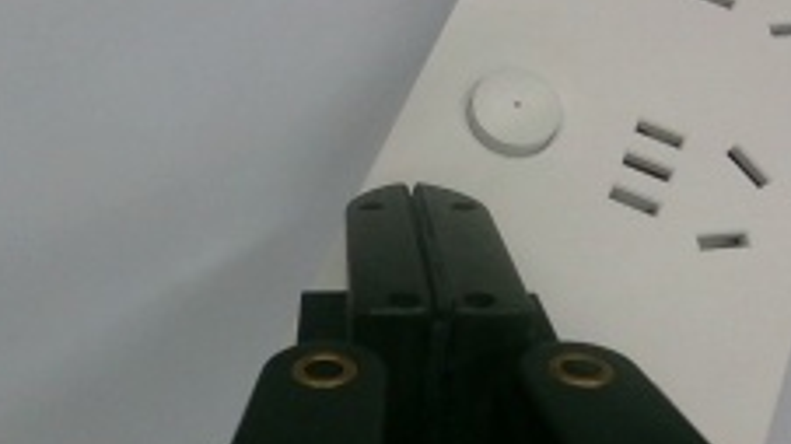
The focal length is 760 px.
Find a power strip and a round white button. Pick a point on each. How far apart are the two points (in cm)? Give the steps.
Power strip: pixel (680, 117), depth ≈ 12.3 cm
Round white button: pixel (516, 110), depth ≈ 12.1 cm
Difference in the image plane ≈ 2.7 cm
Depth difference = 12.3 - 12.1 = 0.2 cm
Straight-line distance = √(difference in the image plane² + depth difference²) = √(2.7² + 0.2²) = 2.7 cm
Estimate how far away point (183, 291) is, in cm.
14.4
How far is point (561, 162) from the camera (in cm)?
12.0
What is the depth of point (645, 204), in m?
0.12
